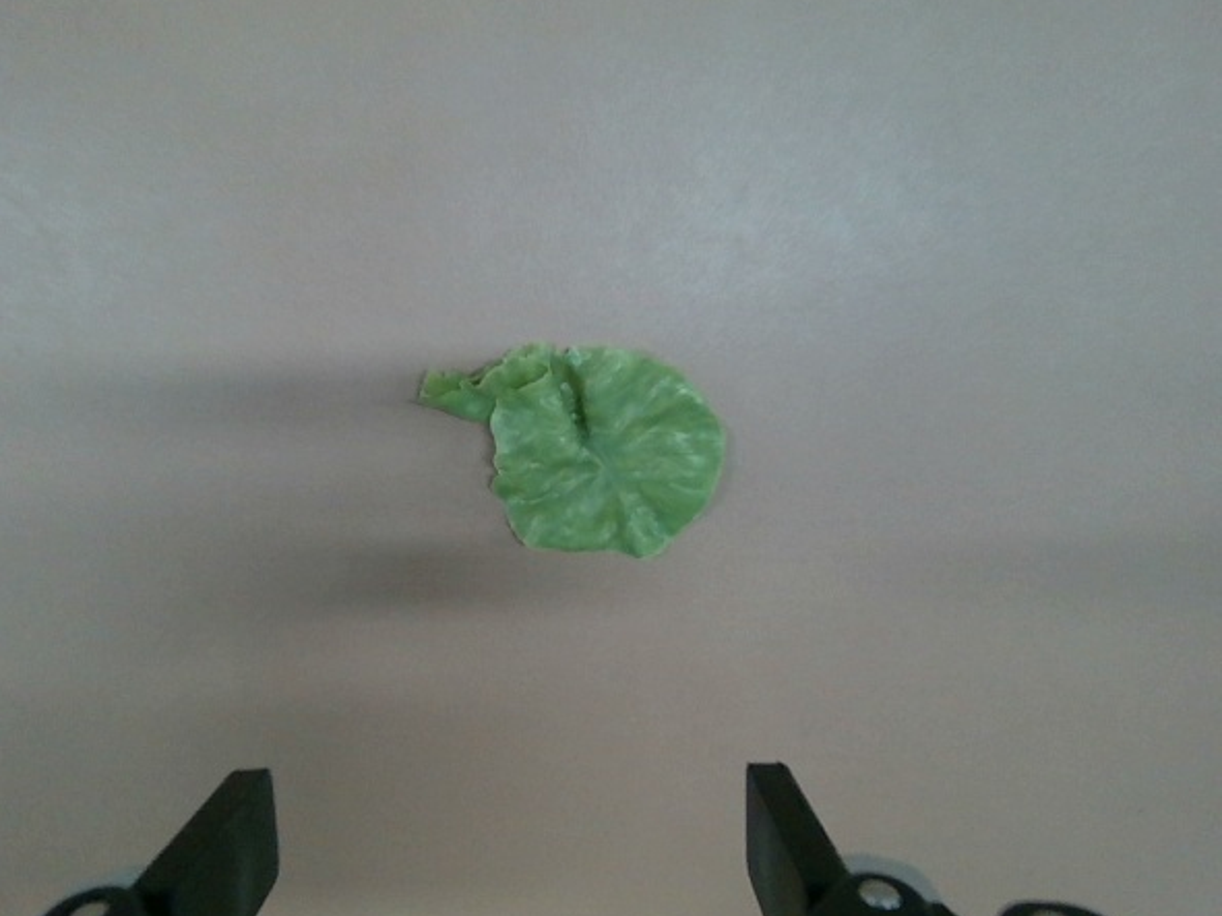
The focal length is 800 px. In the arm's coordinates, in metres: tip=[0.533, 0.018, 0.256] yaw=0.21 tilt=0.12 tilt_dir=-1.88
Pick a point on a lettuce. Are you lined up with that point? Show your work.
Lettuce: at (598, 447)
Where the gripper would land: (569, 491)
Error right in the image: about 0.015 m
Error up in the image: about 0.023 m
Image right, in the arm's axes = (cos(yaw), sin(yaw)) = (cos(0.21), sin(0.21)) = (0.978, 0.208)
Image up, in the arm's axes = (-sin(yaw), cos(yaw)) = (-0.208, 0.978)
Move = error right * image right + error up * image up = 0.015 * (0.978, 0.208) + 0.023 * (-0.208, 0.978) = (0.010, 0.026) m
Goal = tip + move = (0.533, 0.018) + (0.010, 0.026) = (0.543, 0.044) m
Distance to move = sqrt(0.010^2 + 0.026^2) = 0.028 m
Lined up (within 0.02 m)? 0.028 >= 0.02, so no
